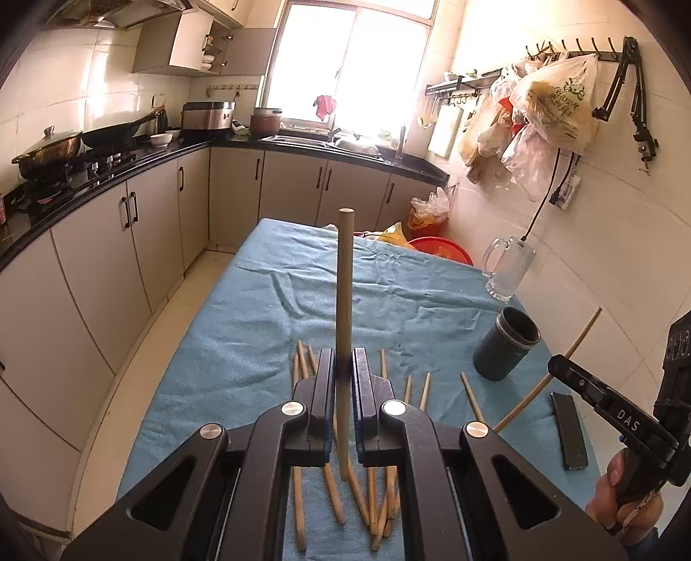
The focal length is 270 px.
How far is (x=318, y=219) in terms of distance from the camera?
1596 millimetres

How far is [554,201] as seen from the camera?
1.925ft

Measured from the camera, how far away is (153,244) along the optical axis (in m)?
0.988

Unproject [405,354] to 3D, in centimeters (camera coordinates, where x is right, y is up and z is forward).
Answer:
(9.4, -10.1, 38.4)

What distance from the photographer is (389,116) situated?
5.624 ft

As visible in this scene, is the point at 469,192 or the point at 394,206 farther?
the point at 394,206

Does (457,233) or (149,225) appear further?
(457,233)

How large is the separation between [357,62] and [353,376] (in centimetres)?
221.4

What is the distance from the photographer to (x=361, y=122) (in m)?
1.754

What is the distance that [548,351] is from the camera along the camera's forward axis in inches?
18.31

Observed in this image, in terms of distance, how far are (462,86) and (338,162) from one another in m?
0.882

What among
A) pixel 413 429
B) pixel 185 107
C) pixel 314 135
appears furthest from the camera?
pixel 314 135

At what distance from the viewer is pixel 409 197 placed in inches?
58.96

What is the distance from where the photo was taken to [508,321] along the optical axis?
0.375 meters

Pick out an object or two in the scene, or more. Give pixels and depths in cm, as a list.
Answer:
- wooden chopstick (344, 276): 10.5 cm
- dark round cup (505, 343): 33.5 cm

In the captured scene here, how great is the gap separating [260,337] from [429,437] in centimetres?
31.4

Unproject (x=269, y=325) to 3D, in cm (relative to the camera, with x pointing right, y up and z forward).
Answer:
(-10.5, -5.5, 36.6)

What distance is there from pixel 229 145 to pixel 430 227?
1.254 metres
